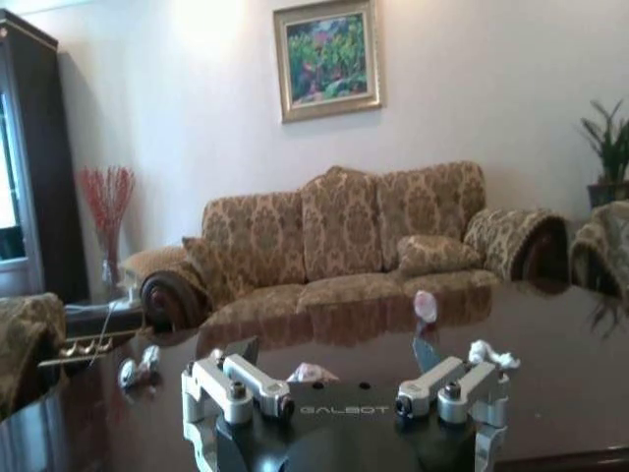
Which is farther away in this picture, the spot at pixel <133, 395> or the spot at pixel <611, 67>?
The spot at pixel <611, 67>

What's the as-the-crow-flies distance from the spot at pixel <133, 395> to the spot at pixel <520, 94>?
2.83 m

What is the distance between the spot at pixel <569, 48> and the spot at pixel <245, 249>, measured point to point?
2.67 m

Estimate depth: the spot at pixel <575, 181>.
2.44 m

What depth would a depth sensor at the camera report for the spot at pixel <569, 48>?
2.40 m

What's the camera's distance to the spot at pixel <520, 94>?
2.43 m

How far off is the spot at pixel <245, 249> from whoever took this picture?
2.25 m

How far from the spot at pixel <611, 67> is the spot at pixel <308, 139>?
2.32 m

